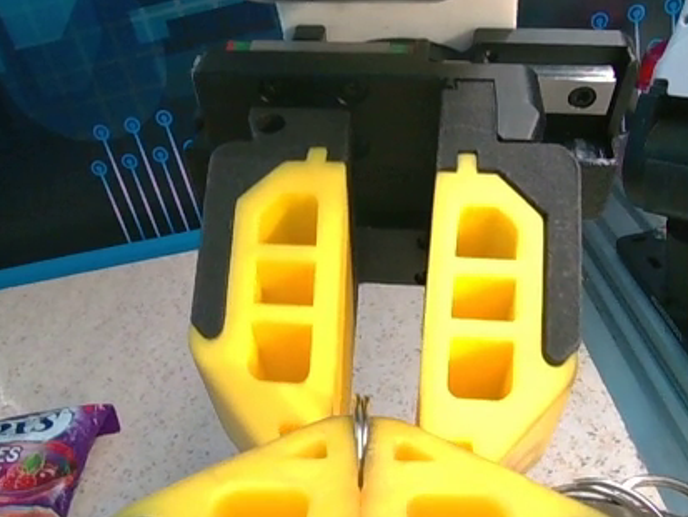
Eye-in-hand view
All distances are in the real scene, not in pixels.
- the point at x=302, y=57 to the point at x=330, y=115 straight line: 1.5 centimeters
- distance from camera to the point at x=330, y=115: 13.0 centimeters
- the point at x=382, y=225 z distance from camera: 15.8 centimeters
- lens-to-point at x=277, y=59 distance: 13.3 centimeters
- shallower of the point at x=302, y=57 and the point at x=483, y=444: the point at x=483, y=444
